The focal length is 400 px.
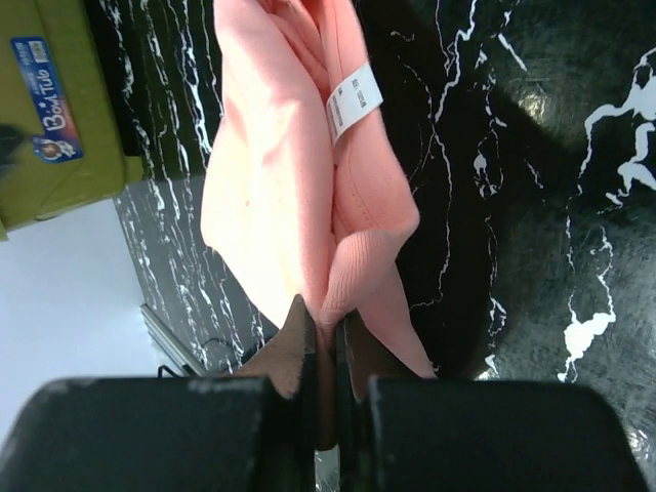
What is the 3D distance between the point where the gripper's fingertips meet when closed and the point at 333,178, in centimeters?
4.7

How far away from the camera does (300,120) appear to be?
150 mm

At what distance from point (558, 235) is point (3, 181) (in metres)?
0.486

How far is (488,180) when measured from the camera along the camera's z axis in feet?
0.575

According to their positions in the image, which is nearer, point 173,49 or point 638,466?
point 638,466

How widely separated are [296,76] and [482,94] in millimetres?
76

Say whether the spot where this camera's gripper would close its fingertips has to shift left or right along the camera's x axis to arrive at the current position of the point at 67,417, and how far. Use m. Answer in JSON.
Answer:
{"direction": "left", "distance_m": 0.020}

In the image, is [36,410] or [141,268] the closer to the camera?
[36,410]

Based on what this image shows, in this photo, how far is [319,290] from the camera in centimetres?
12.7

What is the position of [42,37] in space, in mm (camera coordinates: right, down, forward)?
(-282, -207, 386)

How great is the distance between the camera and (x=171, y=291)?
62.8cm

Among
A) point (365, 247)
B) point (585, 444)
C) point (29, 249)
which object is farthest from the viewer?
point (29, 249)

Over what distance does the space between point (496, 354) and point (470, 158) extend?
0.333 feet

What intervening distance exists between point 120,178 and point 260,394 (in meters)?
0.538

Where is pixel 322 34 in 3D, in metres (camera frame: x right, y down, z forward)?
(-0.004, -0.097, 0.178)

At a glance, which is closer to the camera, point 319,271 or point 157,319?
point 319,271

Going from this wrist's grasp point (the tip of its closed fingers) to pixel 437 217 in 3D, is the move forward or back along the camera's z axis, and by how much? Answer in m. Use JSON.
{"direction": "forward", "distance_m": 0.053}

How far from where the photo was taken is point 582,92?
5.42 inches

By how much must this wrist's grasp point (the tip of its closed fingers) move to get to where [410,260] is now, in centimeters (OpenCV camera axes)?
(4.6, -1.3, 7.7)

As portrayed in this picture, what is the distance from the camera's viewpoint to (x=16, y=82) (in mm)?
382

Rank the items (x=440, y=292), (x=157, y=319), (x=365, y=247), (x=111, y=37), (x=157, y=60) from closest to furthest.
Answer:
(x=365, y=247) → (x=440, y=292) → (x=157, y=60) → (x=111, y=37) → (x=157, y=319)

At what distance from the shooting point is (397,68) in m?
0.188

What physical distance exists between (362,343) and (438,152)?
12.2cm

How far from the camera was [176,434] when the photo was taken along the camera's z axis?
1.23 inches

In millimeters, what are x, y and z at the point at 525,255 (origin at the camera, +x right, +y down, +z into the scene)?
(85, 2, 175)

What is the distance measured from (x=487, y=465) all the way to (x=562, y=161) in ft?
0.495

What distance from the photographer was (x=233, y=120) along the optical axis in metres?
0.248
